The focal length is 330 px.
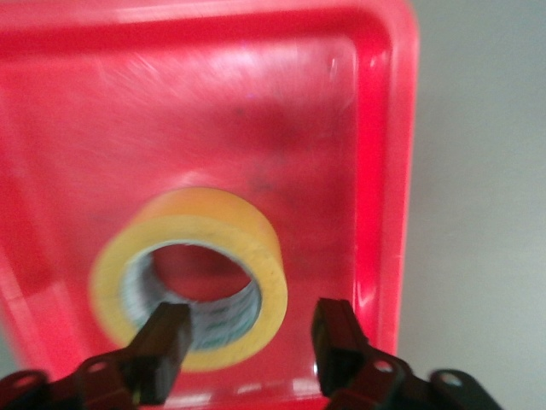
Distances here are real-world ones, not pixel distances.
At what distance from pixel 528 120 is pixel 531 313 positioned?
165 mm

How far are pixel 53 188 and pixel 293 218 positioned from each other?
159mm

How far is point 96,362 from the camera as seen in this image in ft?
0.311

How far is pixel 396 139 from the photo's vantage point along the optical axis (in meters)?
0.188

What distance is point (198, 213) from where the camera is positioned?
179 millimetres

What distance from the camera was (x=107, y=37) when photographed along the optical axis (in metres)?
0.175

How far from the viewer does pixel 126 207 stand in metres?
0.221

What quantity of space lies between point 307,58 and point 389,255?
0.437 feet

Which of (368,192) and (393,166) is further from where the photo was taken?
(368,192)

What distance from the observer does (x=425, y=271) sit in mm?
253

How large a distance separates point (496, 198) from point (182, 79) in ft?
0.751

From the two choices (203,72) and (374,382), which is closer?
(374,382)

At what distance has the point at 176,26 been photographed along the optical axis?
0.173 metres

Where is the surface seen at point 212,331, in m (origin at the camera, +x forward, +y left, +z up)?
(0.223, 0.042, -0.085)

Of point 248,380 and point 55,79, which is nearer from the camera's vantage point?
point 55,79

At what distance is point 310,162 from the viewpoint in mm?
217

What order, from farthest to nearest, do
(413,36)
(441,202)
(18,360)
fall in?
(18,360)
(441,202)
(413,36)

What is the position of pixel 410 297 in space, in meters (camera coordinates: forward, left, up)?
(0.261, -0.108, -0.073)

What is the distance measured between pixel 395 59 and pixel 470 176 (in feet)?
0.353

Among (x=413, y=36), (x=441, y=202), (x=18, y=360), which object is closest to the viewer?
(x=413, y=36)

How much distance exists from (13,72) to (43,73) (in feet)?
0.054

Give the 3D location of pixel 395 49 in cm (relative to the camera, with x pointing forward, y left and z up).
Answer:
(17.0, -6.2, 8.2)

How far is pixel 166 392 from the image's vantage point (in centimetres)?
11.2
